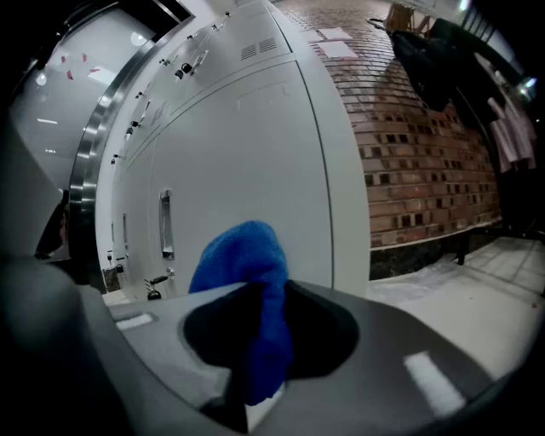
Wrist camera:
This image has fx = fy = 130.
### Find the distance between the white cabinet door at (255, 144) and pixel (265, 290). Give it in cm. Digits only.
13.4

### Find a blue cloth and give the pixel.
(247, 251)

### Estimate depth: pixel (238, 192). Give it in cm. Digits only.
12.4

